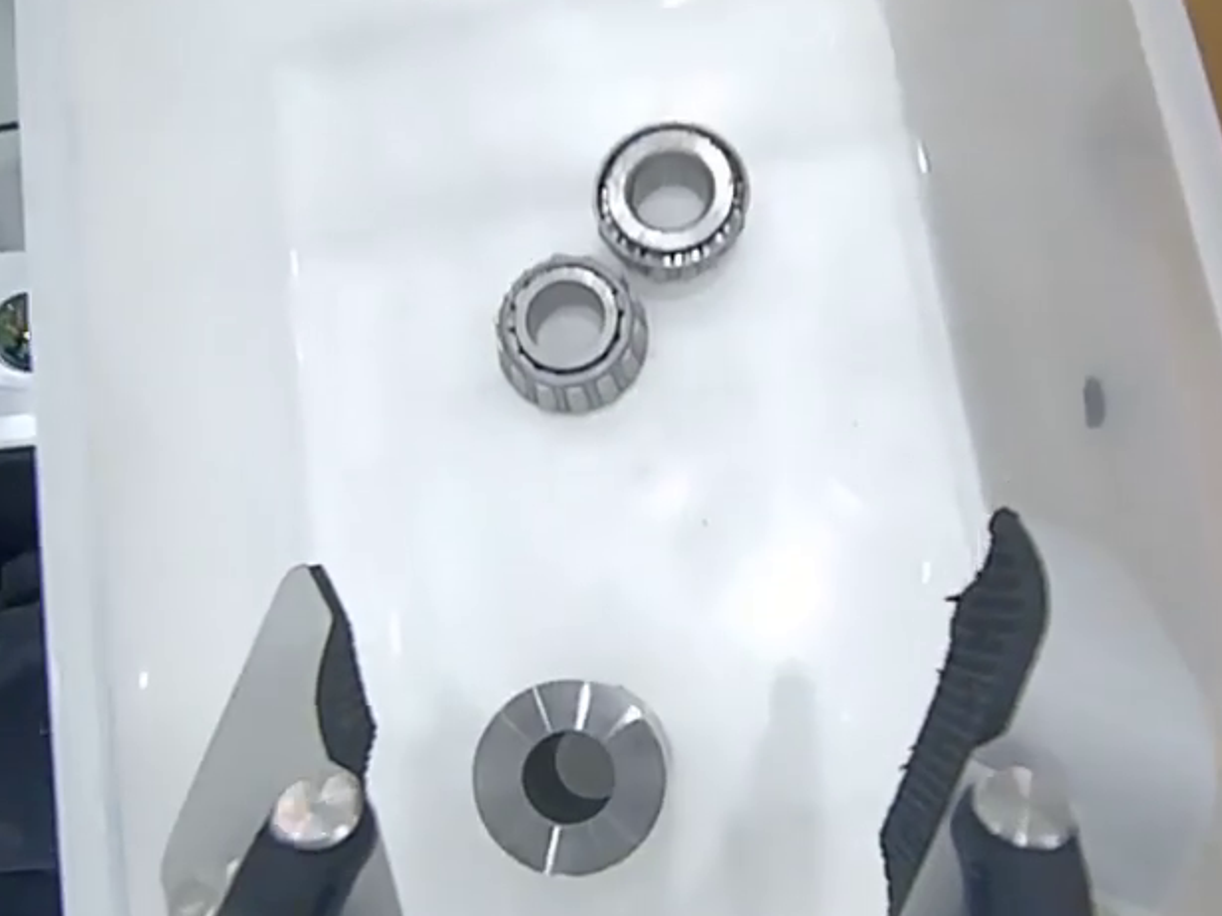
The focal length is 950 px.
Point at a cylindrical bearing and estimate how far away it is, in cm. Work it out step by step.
Pixel: (672, 191)
Edge pixels: (672, 124), (672, 277)
Size in pixels = 277 - 124 = 153 px
True size ≈ 3.8 cm
Distance from the camera = focal length × true size / size in pixels = 950 × 3.8 / 153 = 23.6 cm
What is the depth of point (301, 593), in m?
0.112
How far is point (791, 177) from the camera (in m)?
0.245
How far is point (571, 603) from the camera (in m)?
0.237
